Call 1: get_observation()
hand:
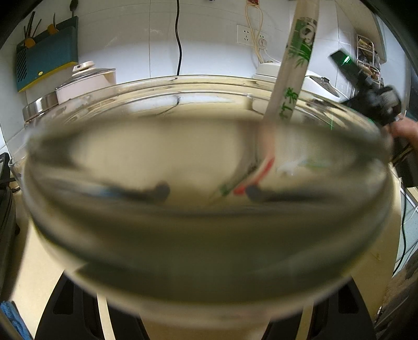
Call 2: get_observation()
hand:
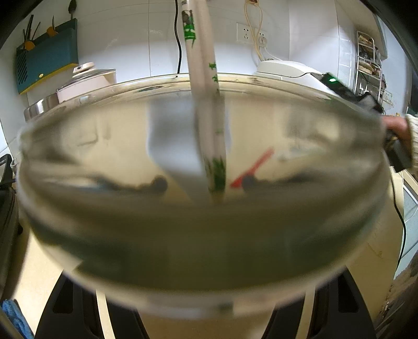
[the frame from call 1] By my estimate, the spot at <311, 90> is 34 centimeters from the camera.
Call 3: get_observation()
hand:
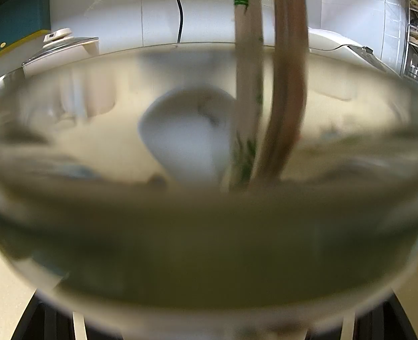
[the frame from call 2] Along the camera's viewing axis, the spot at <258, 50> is 49 centimeters out.
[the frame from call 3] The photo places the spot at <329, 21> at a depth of 54 centimeters.
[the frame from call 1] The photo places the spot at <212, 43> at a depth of 42 centimeters.
